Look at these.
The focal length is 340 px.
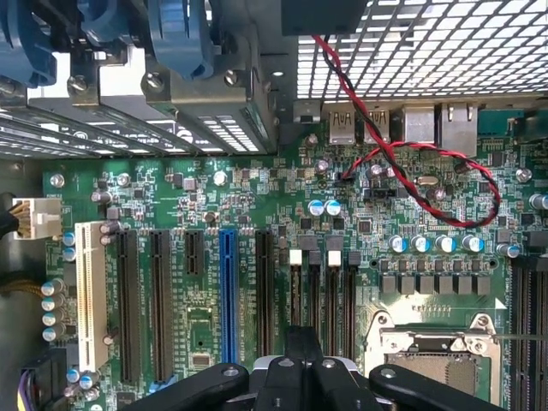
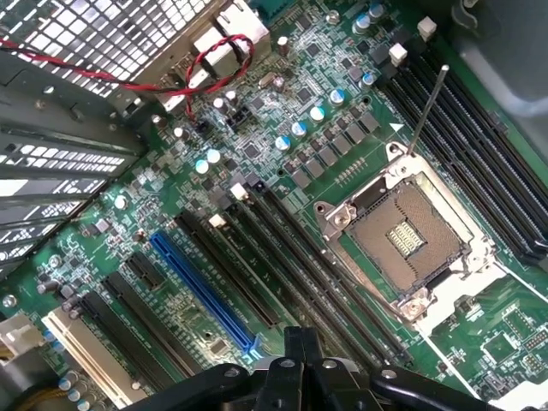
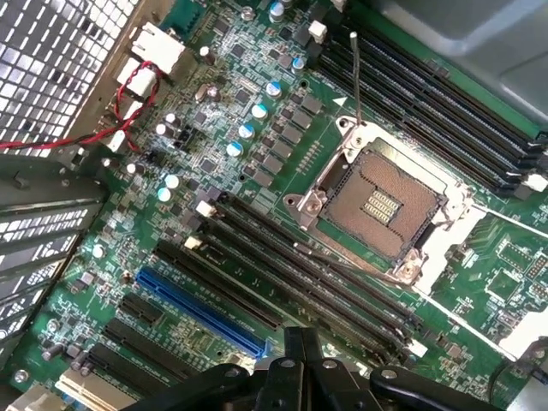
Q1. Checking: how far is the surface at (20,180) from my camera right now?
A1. around 152 mm

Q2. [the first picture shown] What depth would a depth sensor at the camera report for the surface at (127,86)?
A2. around 91 mm

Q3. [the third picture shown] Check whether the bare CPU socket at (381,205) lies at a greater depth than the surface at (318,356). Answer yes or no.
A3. yes

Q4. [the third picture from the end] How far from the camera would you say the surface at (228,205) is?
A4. around 199 mm

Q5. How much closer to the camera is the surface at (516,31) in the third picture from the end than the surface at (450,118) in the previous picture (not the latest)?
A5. 106 mm

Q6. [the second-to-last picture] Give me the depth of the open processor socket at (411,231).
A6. around 206 mm

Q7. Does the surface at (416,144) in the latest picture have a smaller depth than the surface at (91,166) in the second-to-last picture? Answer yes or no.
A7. no

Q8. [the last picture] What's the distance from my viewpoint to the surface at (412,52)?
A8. around 196 mm

